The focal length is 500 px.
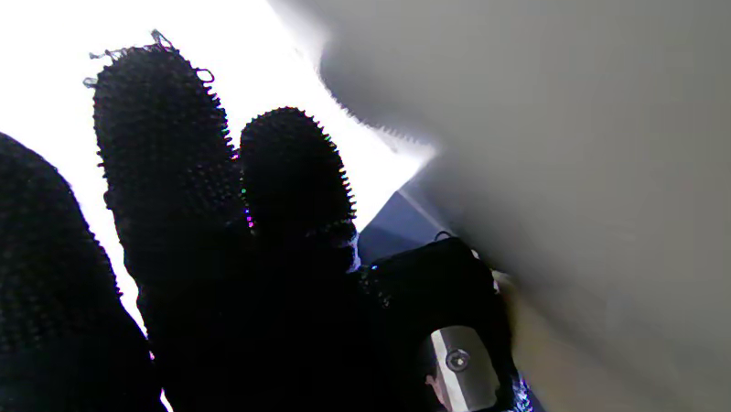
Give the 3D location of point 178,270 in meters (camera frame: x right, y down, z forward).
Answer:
(-0.032, 0.011, 0.087)

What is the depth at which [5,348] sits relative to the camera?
0.235ft

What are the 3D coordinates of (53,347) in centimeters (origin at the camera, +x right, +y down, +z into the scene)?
(-4.6, 2.1, 7.4)

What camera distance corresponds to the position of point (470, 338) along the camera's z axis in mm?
88

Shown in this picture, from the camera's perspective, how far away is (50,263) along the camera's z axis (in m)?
0.074

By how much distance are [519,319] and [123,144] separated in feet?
0.230

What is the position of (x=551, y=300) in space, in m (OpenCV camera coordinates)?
(0.026, 0.013, 0.069)

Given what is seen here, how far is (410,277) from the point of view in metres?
0.092

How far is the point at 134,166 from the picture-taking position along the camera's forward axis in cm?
8.3

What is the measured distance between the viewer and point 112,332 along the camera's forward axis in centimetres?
8.1

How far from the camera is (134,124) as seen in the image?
0.272 ft

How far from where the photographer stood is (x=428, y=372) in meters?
0.090

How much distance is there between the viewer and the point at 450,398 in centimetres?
8.8
